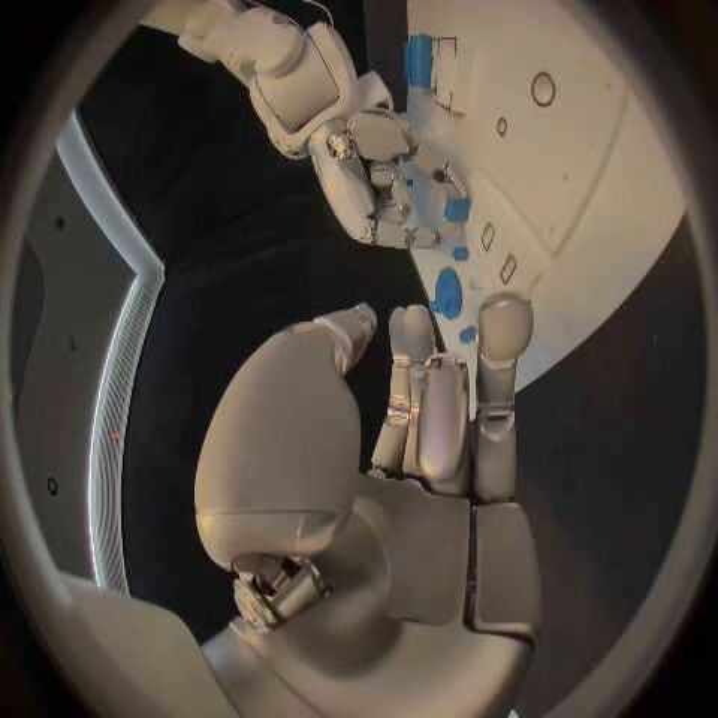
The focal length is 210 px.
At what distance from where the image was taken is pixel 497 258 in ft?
0.536

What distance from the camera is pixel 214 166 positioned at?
642mm

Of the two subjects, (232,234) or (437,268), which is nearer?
(437,268)

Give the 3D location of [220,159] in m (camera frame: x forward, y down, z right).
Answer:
(0.634, -0.749, -0.666)

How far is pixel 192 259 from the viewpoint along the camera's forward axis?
0.897 meters

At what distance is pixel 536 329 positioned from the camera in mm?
139

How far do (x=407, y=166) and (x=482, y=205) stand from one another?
0.198m

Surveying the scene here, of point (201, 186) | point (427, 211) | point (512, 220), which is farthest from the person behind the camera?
point (201, 186)

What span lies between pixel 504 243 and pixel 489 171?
2.24 inches

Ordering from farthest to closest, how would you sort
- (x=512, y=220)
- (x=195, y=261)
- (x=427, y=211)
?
(x=195, y=261)
(x=427, y=211)
(x=512, y=220)

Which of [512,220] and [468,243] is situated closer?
[512,220]

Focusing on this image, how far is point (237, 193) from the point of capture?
0.793m

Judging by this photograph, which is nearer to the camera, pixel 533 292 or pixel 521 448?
pixel 533 292

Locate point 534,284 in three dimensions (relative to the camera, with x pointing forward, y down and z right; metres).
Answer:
(0.127, -0.049, 0.140)

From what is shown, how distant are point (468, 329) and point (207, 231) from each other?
1336 mm

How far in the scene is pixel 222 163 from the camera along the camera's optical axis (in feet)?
2.125

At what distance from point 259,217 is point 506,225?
1171mm

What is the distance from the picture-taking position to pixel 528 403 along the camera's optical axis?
0.162m

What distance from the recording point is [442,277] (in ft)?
0.901

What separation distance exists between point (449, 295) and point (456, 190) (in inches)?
4.65

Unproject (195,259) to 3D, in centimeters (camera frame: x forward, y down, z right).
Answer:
(89.4, -46.6, -97.7)

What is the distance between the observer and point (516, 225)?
0.419 ft

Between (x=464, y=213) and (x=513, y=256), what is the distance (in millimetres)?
74
